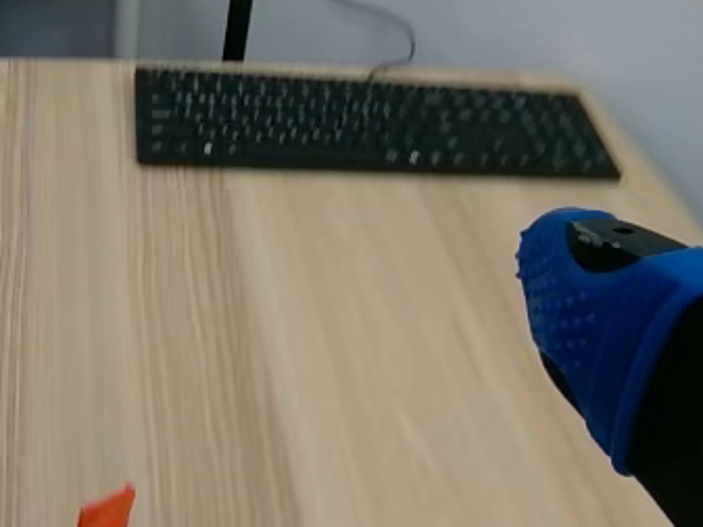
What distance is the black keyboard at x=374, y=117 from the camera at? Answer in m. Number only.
0.691
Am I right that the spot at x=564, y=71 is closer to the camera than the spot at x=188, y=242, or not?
no
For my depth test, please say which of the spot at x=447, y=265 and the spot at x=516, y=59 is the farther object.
spot at x=516, y=59
